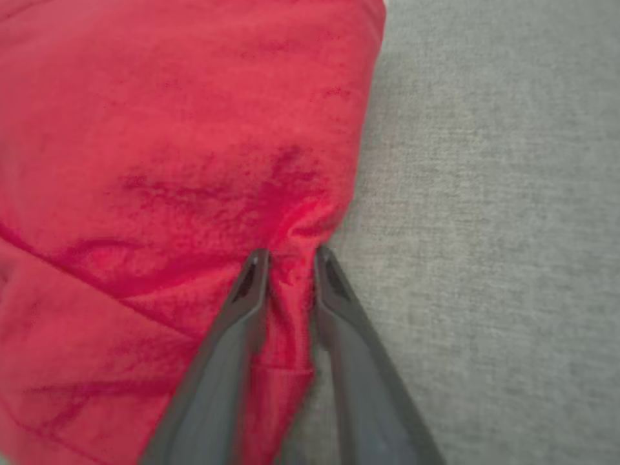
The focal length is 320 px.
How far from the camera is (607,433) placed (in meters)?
0.07

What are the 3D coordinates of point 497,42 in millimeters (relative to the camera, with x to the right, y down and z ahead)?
(79, -80, 140)

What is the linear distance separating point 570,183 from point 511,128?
0.085 ft

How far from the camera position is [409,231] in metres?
0.10

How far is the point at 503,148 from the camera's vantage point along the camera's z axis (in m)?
0.11

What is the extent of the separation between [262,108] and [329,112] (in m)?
0.02

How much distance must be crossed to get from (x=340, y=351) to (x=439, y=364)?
29mm

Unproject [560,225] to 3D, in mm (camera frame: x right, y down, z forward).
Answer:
(68, -2, 93)

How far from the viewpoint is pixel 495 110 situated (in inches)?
4.64

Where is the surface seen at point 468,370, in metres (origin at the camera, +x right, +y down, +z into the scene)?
(0.037, 0.032, 0.078)

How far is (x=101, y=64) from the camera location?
8.5 centimetres

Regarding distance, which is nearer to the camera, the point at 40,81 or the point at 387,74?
the point at 40,81

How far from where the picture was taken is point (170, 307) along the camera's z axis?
0.277ft

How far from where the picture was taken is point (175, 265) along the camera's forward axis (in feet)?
0.29

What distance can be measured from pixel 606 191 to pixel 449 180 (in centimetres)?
4.1

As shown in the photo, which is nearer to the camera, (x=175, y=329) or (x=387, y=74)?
(x=175, y=329)

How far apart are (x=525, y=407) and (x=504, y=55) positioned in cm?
12.9

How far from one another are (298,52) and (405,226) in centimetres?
6.0

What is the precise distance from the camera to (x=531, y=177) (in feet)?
0.33

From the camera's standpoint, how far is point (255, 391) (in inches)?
2.93
